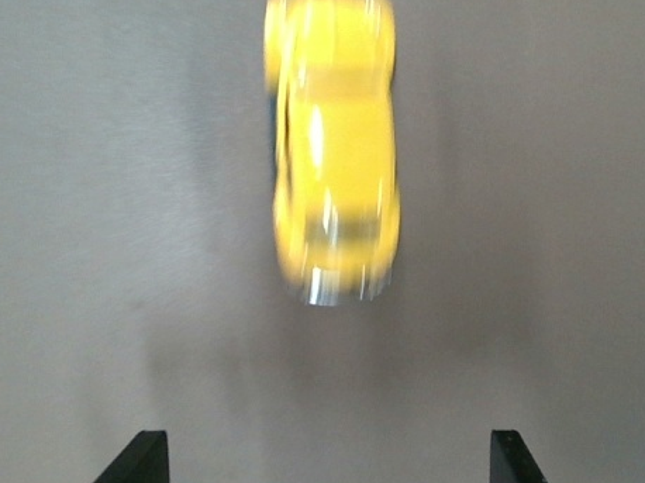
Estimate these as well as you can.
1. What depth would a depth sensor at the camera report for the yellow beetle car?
From the viewpoint of this photo, the yellow beetle car is 15.9 cm away.
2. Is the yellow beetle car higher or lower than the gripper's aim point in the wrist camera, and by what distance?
Seen from the wrist camera, the yellow beetle car sits off the gripper axis vertically, at 12.2 cm up.
